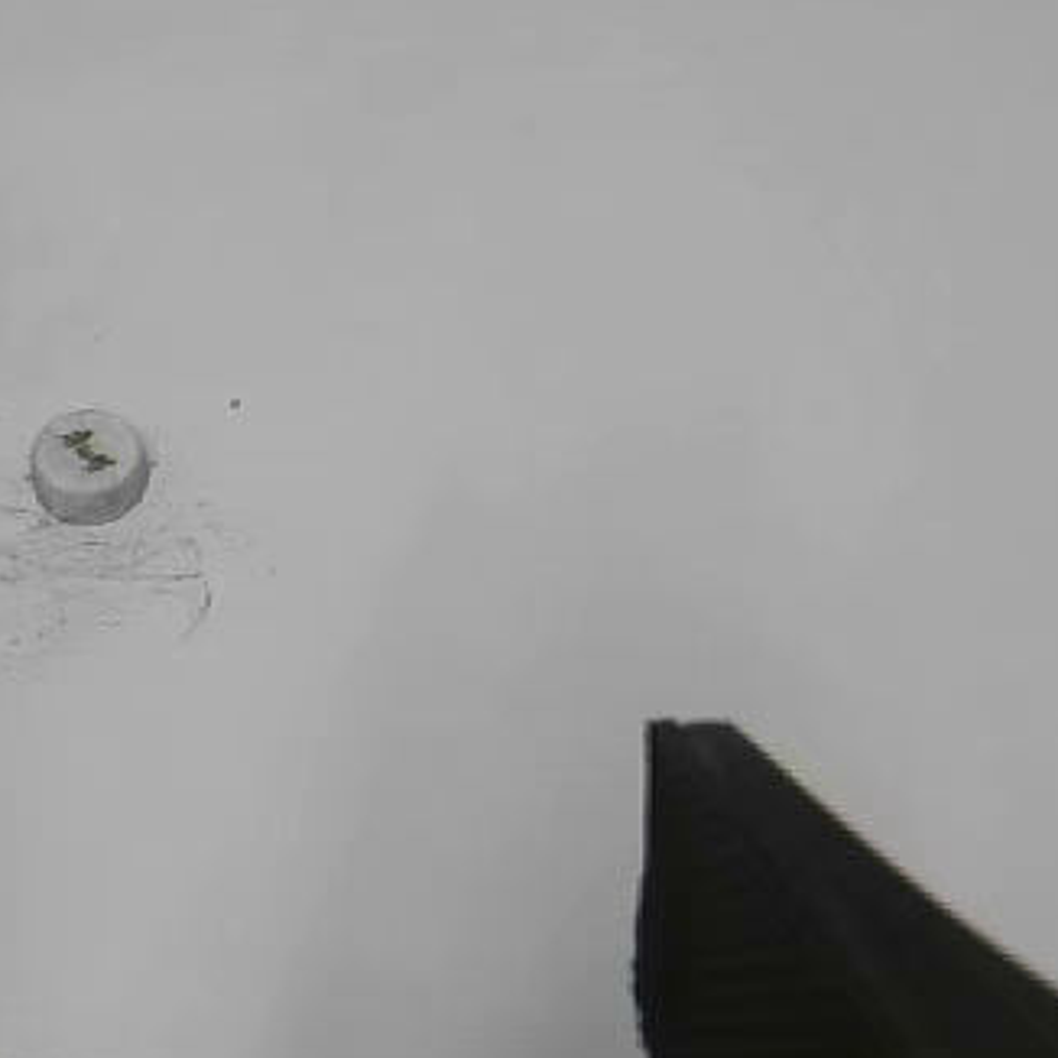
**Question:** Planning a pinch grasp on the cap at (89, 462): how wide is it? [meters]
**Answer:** 0.031

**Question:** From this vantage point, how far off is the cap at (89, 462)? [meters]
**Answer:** 0.416

